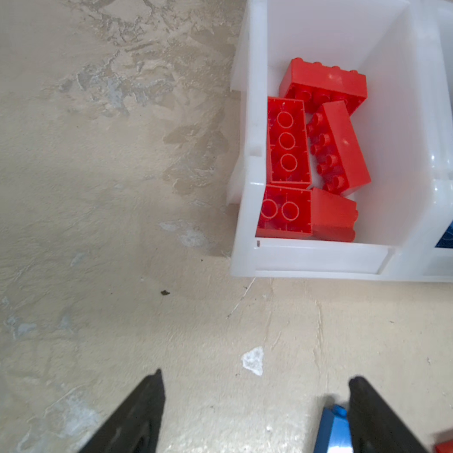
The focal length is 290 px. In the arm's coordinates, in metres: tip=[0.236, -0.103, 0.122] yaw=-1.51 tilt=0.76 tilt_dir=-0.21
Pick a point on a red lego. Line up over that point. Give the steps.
Red lego: at (312, 83)
Going straight down, the gripper lands at: (215, 353)
Gap right in the picture ≈ 0.064 m
Gap up in the picture ≈ 0.182 m
Picture right, in the arm's axes = (cos(yaw), sin(yaw)) = (cos(-1.51), sin(-1.51)) = (0.061, -0.998)
Picture up, in the arm's axes = (-sin(yaw), cos(yaw)) = (0.998, 0.061)
Move = gap right × picture right + gap up × picture up = 0.064 × (0.061, -0.998) + 0.182 × (0.998, 0.061) = (0.186, -0.053) m
New position = tip + move = (0.236, -0.103) + (0.186, -0.053) = (0.422, -0.156) m
Length of the move = √(0.186² + (-0.053)²) = 0.193 m
Lined up to begin with (within 0.02 m)? 0.193 ≥ 0.02, so no
